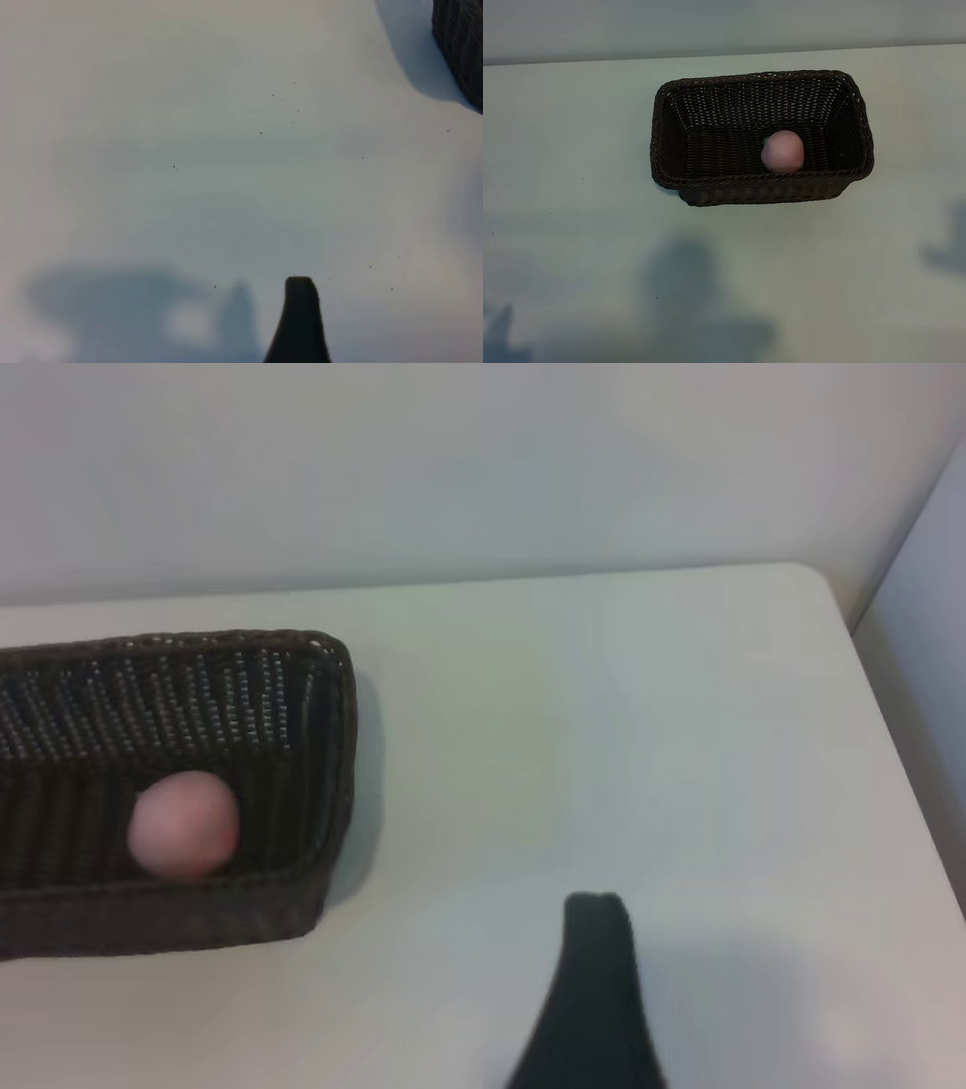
The camera is separated from the point at (144, 585) by 68.2 cm.
The camera is separated from the point at (264, 828) by 51.9 cm.
The camera is separated from the peach seen at (181, 825) by 48.1 cm.
The camera is separated from the point at (610, 402) by 56.3 cm.
The camera is separated from the point at (334, 614) by 66.9 cm.
The camera is separated from the point at (171, 1055) by 41.7 cm.
The point at (348, 461) is at a depth of 59.1 cm.
The range from the camera to the point at (732, 791) is 51.8 cm.
